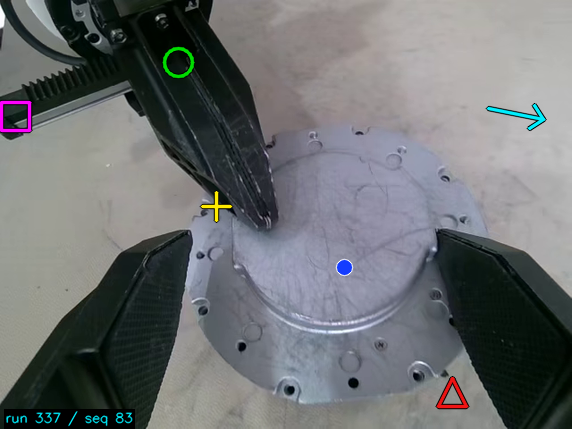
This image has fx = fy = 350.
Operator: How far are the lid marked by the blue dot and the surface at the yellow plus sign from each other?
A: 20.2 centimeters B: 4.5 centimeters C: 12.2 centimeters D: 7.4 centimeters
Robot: B
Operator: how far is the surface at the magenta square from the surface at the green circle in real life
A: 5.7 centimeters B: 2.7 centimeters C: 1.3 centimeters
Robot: A
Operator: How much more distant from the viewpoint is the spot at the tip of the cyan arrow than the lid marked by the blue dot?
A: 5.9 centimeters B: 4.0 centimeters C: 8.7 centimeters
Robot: A
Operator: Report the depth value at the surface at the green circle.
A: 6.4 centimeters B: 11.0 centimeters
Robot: B
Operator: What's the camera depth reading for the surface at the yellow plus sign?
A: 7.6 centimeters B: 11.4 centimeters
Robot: B
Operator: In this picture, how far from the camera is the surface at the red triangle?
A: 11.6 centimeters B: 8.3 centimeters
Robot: A
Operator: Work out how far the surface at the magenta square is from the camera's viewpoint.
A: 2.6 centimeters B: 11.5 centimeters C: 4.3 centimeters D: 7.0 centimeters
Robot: B
